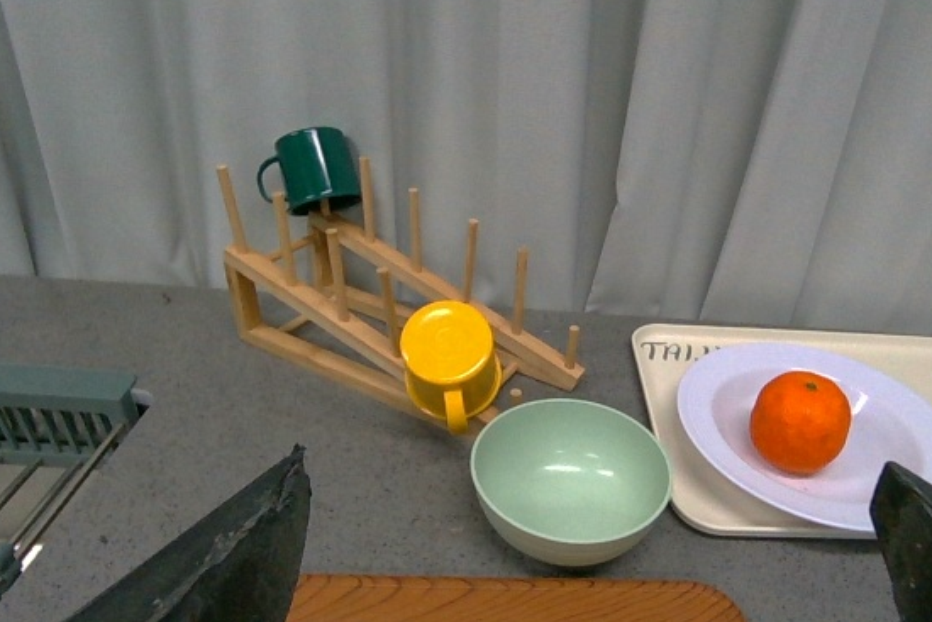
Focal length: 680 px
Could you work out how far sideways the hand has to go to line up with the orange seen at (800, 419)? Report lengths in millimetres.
It comes to 196 millimetres right.
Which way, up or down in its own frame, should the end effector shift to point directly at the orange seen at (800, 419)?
Move down.
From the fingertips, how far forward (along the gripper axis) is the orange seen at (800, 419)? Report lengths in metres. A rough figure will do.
0.33 metres or so.
